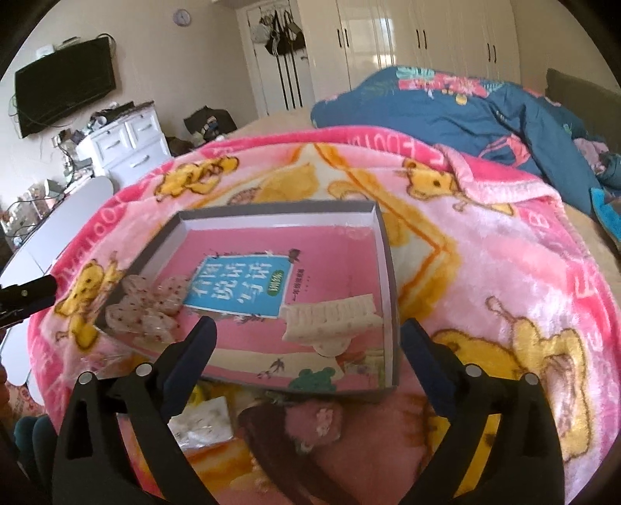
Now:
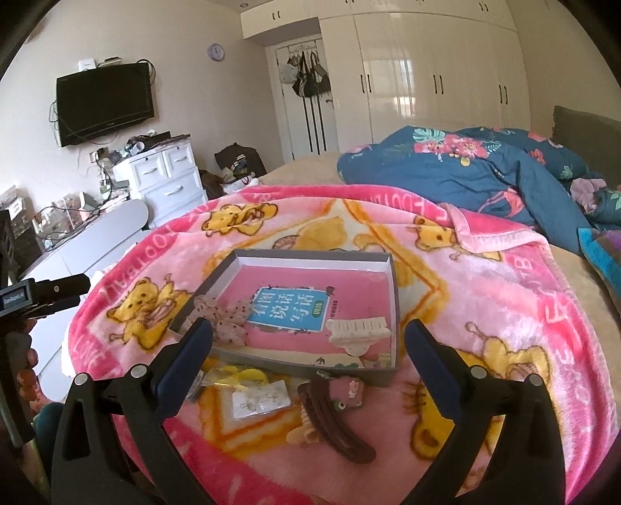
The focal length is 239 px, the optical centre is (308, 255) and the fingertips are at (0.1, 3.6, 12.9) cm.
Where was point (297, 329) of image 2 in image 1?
[246, 315]
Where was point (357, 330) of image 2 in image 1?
[327, 322]
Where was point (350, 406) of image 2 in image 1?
[321, 445]
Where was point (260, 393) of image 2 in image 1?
[192, 417]
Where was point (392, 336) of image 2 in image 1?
[385, 324]
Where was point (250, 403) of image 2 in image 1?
[181, 431]
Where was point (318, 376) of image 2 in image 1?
[269, 400]
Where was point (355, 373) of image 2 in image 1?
[327, 394]
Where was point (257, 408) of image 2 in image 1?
[189, 439]
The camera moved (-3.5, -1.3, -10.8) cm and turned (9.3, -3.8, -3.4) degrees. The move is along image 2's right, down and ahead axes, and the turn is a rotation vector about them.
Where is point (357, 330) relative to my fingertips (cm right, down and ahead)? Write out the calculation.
In image 1: (327, 322)
Lens distortion: too large to triangulate
Depth ≈ 26.6 cm
Right of the camera ≈ 5.7 cm
Down from the camera ≈ 8.8 cm
Offset = (right, down, depth) - fingertips = (5.7, 8.8, 26.6) - (0.1, 3.6, 12.9) = (5.6, 5.2, 13.7) cm
If I closed now, would that point be between the fingertips? no
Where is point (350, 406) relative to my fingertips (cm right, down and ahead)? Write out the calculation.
In image 1: (321, 445)
Lens distortion: too large to triangulate
Depth ≈ 20.6 cm
Right of the camera ≈ 4.3 cm
Down from the camera ≈ 15.5 cm
Offset = (right, down, depth) - fingertips = (4.3, 15.5, 20.6) - (0.1, 3.6, 12.9) = (4.2, 11.9, 7.7) cm
If I closed now, would that point be between the fingertips? no
